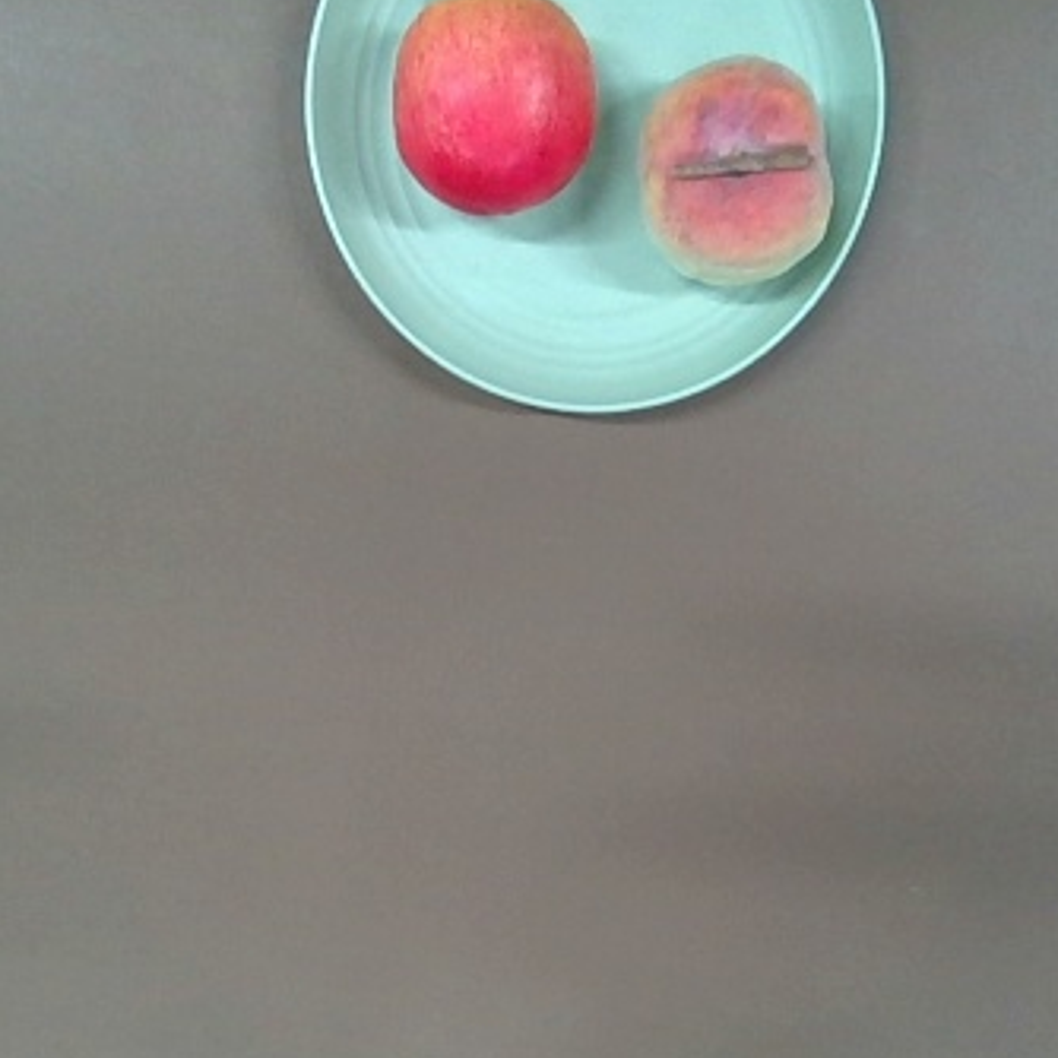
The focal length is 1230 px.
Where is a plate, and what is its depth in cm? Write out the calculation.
Position in the image: (555, 305)
Opposite edges: (312, 163), (879, 163)
Size in the image = 879 - 312 = 567 px
Actual size ≈ 22.5 cm
Distance from the camera = focal length · actual size / size in the image = 1230 · 22.5 / 567 = 48.8 cm
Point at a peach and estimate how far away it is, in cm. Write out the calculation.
Position in the image: (736, 178)
Opposite edges: (717, 62), (751, 281)
Size in the image = √((751 - 717)² + (281 - 62)²) = 222 px
Actual size ≈ 7.8 cm
Distance from the camera = focal length · actual size / size in the image = 1230 · 7.8 / 222 = 43.2 cm
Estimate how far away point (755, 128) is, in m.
0.440
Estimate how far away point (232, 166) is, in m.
0.501
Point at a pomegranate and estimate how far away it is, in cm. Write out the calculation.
Position in the image: (498, 102)
Opposite edges: (412, 22), (575, 176)
Size in the image = √((575 - 412)² + (176 - 22)²) = 224 px
Actual size ≈ 7.8 cm
Distance from the camera = focal length · actual size / size in the image = 1230 · 7.8 / 224 = 42.8 cm
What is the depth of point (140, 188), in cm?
50.3
